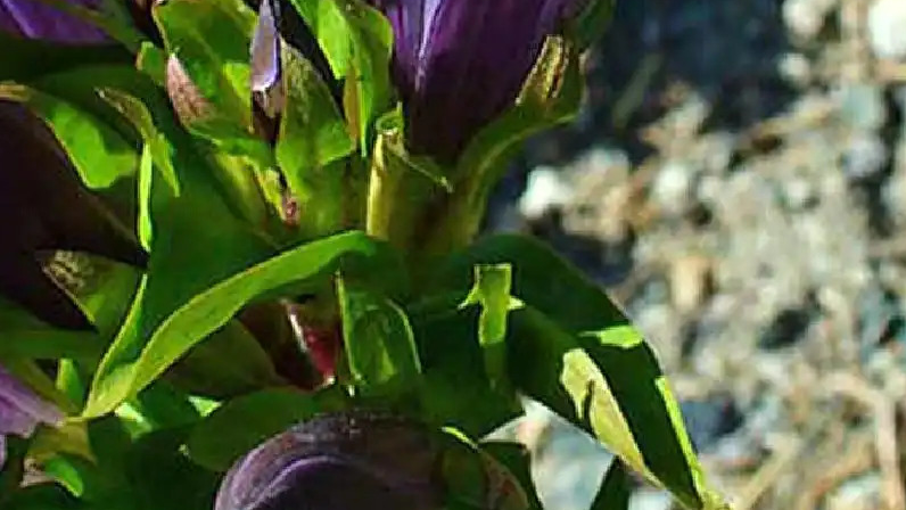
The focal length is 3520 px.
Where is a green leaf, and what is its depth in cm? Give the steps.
Location: (225, 306)
Opposite edges: (87, 404), (364, 233)
Size in the image = √((364 - 87)² + (404 - 233)²) = 326 px
Physical size ≈ 2.3 cm
Depth = focal length × physical size / size in the image = 3520 × 2.3 / 326 = 24.8 cm
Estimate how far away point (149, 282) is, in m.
0.248
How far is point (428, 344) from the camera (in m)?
0.257
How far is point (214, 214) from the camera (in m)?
0.255
